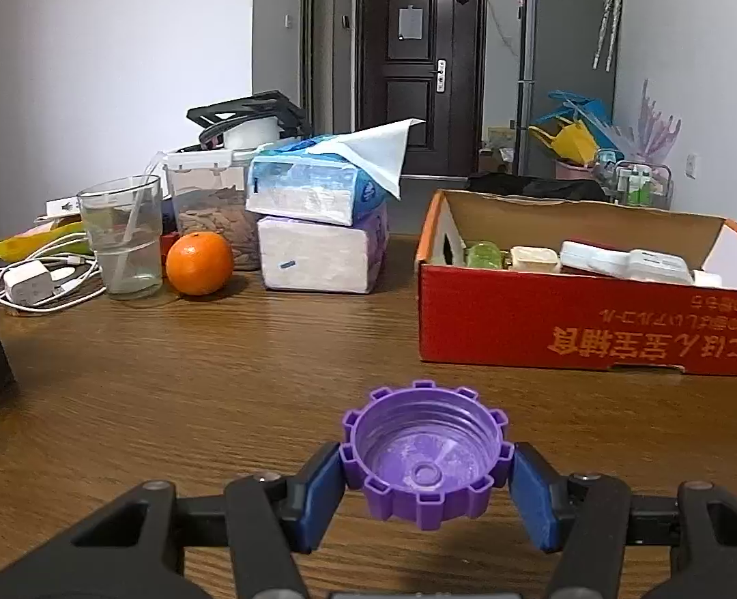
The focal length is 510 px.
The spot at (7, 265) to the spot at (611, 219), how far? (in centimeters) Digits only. 75.3
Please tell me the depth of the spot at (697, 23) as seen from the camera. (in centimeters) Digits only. 143.2
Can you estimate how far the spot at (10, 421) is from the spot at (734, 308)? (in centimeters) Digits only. 50.5
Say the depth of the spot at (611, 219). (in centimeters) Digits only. 49.3
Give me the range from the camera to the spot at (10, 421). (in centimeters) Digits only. 28.6
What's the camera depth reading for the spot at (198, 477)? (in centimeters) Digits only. 24.7
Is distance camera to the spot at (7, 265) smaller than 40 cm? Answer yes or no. No
